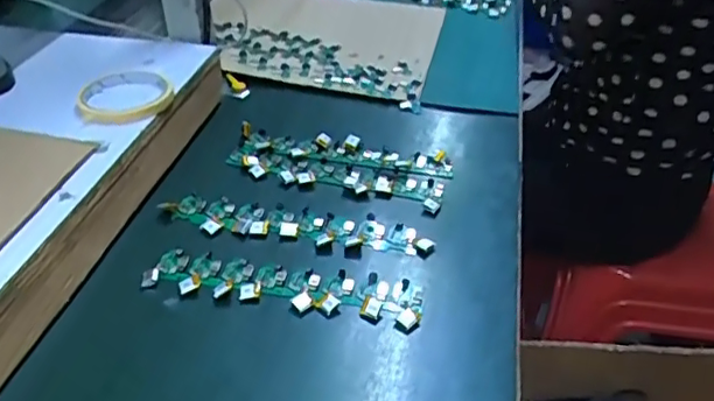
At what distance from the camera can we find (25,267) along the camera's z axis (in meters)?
0.457

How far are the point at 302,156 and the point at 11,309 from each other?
1.041ft

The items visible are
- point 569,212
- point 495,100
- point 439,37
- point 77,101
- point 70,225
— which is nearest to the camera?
point 70,225

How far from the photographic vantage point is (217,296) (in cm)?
51.9

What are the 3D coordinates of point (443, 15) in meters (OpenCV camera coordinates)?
(0.145, -0.309, 1.090)

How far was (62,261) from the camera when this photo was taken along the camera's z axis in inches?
19.56

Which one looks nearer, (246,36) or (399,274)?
(399,274)

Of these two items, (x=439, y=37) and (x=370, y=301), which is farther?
(x=439, y=37)

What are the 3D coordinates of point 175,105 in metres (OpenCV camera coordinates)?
(-0.183, -0.096, 0.657)

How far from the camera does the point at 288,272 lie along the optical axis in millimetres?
547

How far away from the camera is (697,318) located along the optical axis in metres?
0.931

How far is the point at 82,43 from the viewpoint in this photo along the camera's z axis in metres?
0.749

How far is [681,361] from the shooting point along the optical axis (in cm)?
67.0

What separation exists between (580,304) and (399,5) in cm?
58.9

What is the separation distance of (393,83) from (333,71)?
80 mm

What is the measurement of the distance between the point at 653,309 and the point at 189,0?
0.746m

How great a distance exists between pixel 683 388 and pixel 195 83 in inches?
24.19

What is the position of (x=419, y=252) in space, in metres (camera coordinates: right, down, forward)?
(0.054, 0.045, 0.570)

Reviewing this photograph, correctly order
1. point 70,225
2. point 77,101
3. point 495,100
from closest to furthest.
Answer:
point 70,225 < point 77,101 < point 495,100

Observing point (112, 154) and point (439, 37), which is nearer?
point (112, 154)

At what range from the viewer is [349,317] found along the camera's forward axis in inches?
20.05

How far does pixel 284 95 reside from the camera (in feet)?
2.697

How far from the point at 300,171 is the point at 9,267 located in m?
0.292
